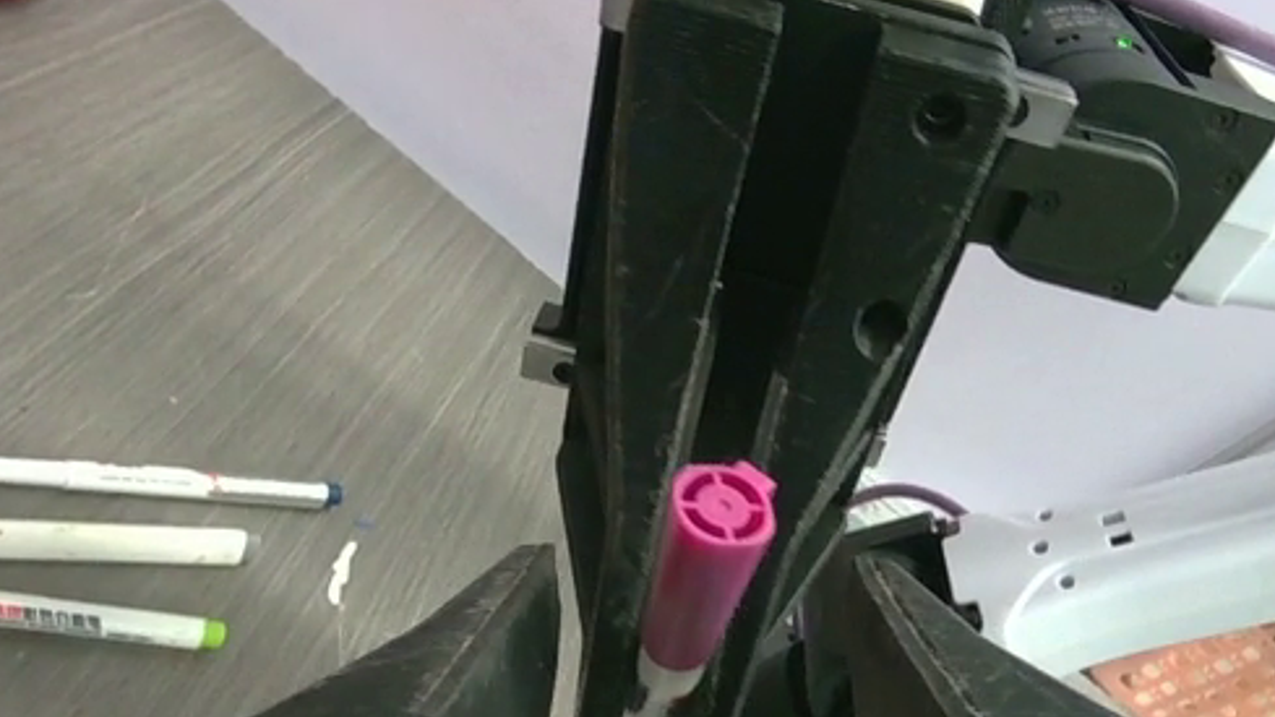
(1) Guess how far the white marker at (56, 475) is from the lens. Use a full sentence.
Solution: Relative to the camera, the white marker at (56, 475) sits at a depth of 0.337 m.
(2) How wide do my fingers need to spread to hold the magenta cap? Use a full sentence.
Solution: The width of the magenta cap is 0.011 m.
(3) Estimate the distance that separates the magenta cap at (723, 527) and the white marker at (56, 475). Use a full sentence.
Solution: The vector from the magenta cap at (723, 527) to the white marker at (56, 475) has a length of 0.313 m.
